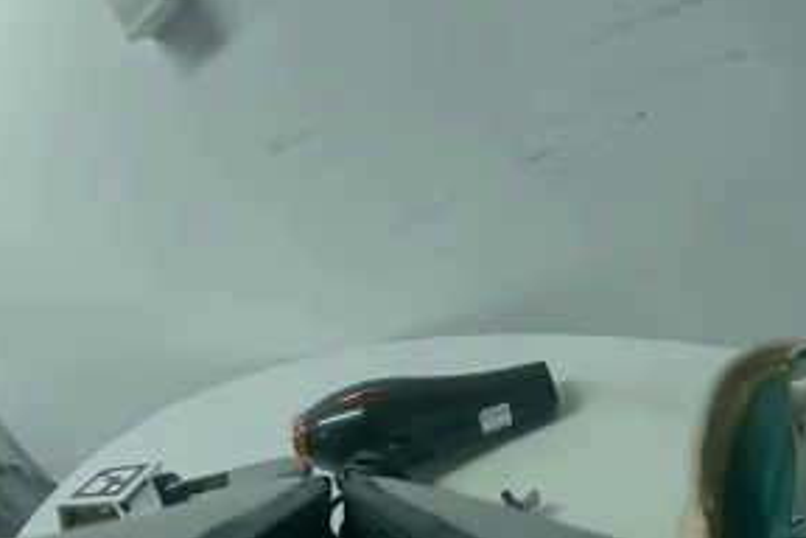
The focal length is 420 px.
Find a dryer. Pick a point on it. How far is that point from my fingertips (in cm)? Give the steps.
Where the fingertips would meet: at (318, 479), depth ≈ 10.7 cm
Dryer: at (429, 413), depth ≈ 35.1 cm
Forward = object depth − fingertip depth = 35.1 − 10.7 = 24.4 cm
Right of the fingertips ≈ 8.0 cm
Down from the fingertips ≈ 6.1 cm
Straight-line distance = √(forward² + right² + down²) = √(24.4² + 8.0² + 6.1²) = 26.4 cm
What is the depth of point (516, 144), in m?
0.408
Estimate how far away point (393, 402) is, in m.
0.358
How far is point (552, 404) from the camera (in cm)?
33.4
